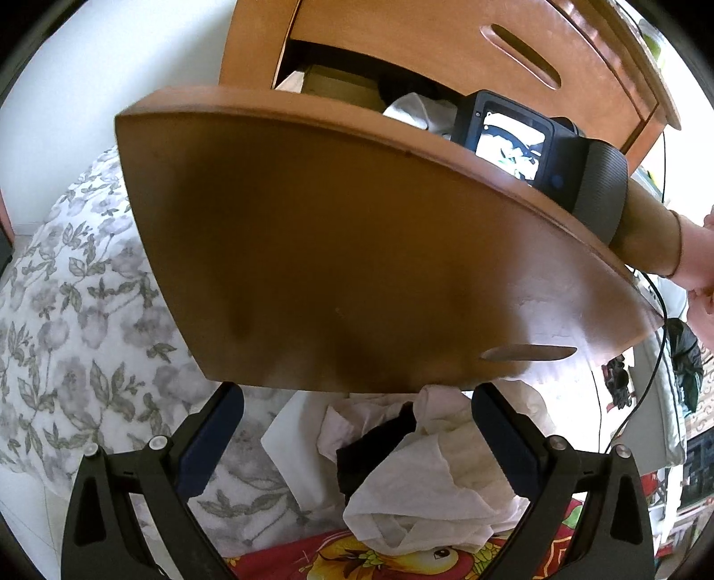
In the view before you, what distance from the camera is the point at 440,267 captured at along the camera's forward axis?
0.221 ft

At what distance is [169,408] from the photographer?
0.214 m

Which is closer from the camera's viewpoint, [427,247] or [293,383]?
[427,247]

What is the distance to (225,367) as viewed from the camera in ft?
0.403

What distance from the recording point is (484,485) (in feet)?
0.409

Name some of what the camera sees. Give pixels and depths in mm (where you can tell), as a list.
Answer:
- red printed cloth (357, 553)
- black cable (665, 336)
- wooden drawer (335, 250): 61 mm
- floral bedspread (80, 312)

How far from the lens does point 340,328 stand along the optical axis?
3.64 inches

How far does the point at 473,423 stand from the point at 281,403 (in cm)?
18.8

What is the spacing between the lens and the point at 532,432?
0.223 ft

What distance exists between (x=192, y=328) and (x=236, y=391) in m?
0.031

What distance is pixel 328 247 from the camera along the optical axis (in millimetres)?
60

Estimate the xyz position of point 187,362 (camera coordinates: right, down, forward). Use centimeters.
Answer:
(-17.8, 5.9, 24.6)

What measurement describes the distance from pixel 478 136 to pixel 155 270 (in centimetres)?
14.1

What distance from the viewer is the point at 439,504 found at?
0.422ft

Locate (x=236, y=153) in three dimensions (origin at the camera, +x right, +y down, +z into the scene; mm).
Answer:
(-20, -26, 38)

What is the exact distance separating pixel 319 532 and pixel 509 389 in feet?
0.722

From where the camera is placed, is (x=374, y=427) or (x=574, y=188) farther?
(x=374, y=427)

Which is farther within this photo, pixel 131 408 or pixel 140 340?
pixel 140 340
